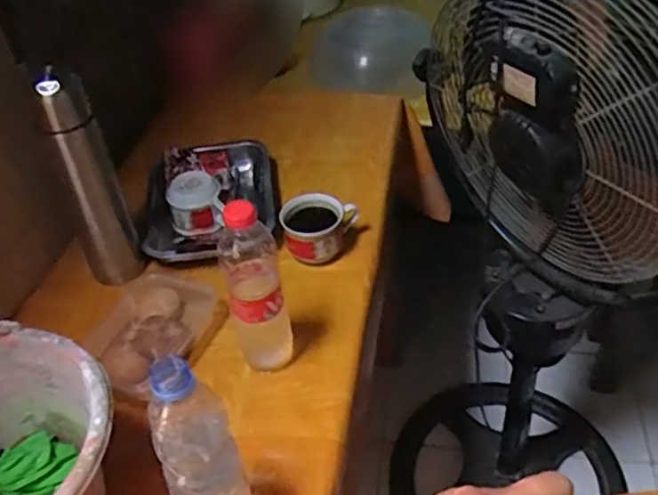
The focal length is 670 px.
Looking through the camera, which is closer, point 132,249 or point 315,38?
point 132,249

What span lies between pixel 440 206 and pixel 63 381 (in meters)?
0.90

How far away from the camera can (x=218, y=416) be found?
22.89 inches

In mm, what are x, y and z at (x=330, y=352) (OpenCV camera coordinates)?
(2, 130, 828)

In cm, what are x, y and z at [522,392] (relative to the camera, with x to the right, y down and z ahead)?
(36.7, 27.4, 126.8)

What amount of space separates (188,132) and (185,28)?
0.795 feet

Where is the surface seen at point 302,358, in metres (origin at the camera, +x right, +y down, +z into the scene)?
(-0.033, 0.137, 0.829)

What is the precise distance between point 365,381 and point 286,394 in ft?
2.96

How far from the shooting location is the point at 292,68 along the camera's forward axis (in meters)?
1.64

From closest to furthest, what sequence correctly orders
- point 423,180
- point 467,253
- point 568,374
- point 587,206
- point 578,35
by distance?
point 578,35 → point 587,206 → point 423,180 → point 467,253 → point 568,374

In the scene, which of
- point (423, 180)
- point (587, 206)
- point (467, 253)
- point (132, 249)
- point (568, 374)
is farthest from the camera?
point (568, 374)

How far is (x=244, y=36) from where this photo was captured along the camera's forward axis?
1366 mm

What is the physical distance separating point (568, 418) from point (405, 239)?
0.54m

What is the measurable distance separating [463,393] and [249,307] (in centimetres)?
96.9

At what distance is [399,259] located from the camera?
1571 mm

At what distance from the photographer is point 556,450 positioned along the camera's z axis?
1.50 meters

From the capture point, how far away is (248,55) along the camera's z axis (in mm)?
1429

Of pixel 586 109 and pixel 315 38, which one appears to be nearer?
pixel 586 109

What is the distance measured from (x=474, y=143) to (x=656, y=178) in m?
0.26

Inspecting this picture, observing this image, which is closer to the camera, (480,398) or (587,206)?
(587,206)

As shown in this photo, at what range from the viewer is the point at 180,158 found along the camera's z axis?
1080mm

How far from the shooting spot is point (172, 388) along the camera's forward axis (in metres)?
0.52

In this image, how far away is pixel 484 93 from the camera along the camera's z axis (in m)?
0.89
